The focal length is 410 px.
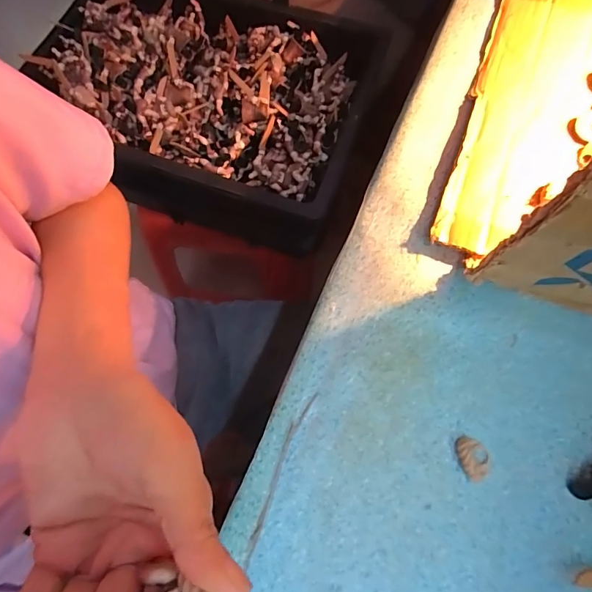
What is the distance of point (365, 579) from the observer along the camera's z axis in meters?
0.24

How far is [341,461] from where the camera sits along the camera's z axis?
0.26 meters

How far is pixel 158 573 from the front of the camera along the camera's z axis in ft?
0.49

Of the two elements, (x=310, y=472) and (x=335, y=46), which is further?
(x=335, y=46)

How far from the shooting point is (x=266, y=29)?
0.58m

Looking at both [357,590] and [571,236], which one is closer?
[571,236]

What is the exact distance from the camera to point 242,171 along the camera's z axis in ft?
1.83

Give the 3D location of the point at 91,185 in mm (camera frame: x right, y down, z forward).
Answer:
(-136, -74, 268)

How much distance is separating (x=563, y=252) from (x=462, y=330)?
83 millimetres

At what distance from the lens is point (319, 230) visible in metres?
0.48

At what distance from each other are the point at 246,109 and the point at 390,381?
1.377 feet

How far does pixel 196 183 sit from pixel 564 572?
18.20 inches

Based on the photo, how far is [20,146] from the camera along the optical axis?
0.20m

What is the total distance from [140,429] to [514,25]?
42.8 centimetres

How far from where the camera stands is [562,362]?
0.28m

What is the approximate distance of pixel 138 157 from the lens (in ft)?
1.60

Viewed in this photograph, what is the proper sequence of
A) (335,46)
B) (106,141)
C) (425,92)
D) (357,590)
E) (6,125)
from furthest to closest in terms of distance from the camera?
(335,46), (425,92), (106,141), (357,590), (6,125)

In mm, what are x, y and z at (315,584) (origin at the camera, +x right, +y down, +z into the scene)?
(11, 162, 242)

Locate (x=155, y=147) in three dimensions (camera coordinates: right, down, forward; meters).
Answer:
(-0.187, -0.199, 0.537)

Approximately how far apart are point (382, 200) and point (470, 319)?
107mm

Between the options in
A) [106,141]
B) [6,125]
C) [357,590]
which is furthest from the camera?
[106,141]

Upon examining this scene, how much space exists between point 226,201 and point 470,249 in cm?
30.5
